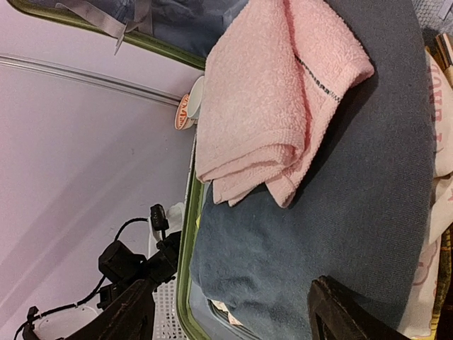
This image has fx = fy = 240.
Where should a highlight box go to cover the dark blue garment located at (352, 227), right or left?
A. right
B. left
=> A
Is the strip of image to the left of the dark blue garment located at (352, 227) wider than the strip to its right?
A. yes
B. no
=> A
